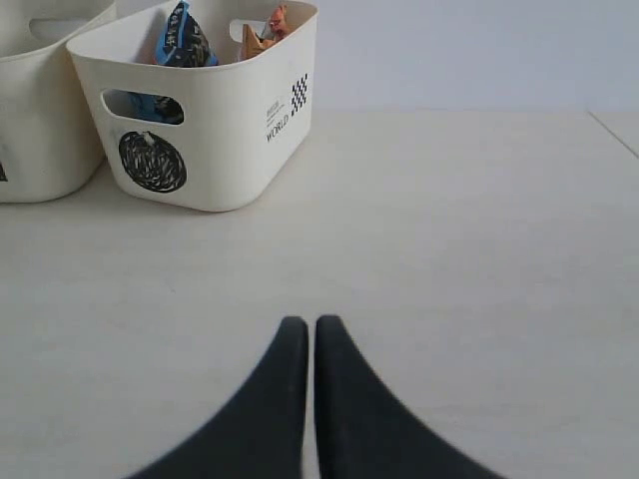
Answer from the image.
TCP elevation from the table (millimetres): 173
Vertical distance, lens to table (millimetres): 268
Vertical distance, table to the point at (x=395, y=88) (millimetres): 30
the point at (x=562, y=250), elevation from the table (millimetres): 0
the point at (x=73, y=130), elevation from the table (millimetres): 63
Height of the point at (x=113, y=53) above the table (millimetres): 120
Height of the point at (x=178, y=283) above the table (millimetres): 0
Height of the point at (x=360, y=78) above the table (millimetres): 43
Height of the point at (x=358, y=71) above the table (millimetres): 53
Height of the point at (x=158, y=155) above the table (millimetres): 61
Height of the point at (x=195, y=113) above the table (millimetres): 107
